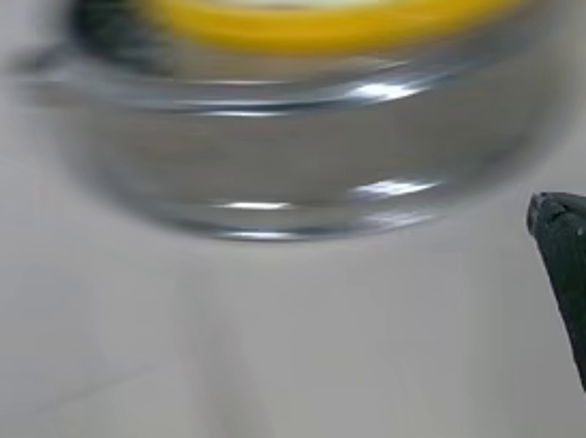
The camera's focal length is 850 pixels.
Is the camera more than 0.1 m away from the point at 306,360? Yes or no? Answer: yes
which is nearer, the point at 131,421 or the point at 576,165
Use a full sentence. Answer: Between the point at 576,165 and the point at 131,421, the nearer to the camera turns out to be the point at 131,421.
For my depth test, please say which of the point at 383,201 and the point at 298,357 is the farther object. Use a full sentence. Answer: Between the point at 383,201 and the point at 298,357, the greater distance from the camera belongs to the point at 383,201.
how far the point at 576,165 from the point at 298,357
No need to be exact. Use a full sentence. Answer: The actual distance between the point at 576,165 and the point at 298,357 is close to 0.12 m.
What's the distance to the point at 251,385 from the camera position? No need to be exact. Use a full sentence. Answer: The scene depth at the point at 251,385 is 0.24 m.
